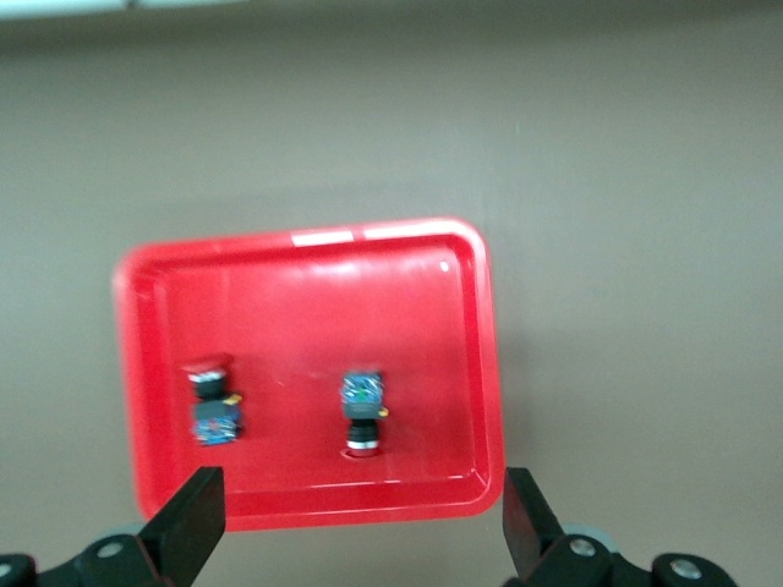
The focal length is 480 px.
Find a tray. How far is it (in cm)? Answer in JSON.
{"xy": [306, 318], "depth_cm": 44.8}
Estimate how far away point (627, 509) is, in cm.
44.2
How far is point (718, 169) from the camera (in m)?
0.43
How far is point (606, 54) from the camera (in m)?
0.43
